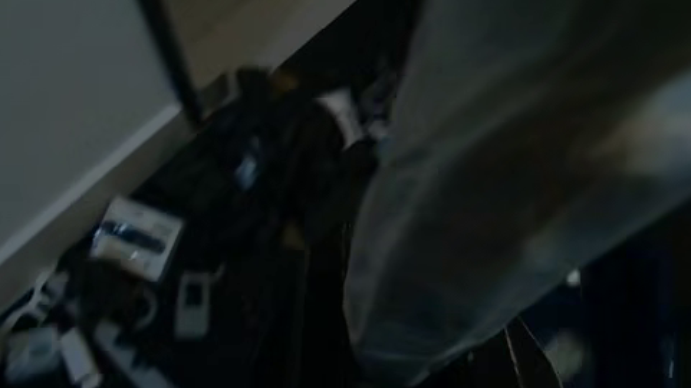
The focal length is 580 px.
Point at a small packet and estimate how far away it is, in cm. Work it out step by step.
Location: (138, 236)
Edges: (101, 223), (171, 253)
Apparent size = √((171 - 101)² + (253 - 223)²) = 76 px
Physical size ≈ 9.7 cm
Depth = focal length × physical size / apparent size = 580 × 9.7 / 76 = 74.0 cm
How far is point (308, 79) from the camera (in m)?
0.85
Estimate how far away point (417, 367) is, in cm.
6.6
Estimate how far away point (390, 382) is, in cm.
7.0
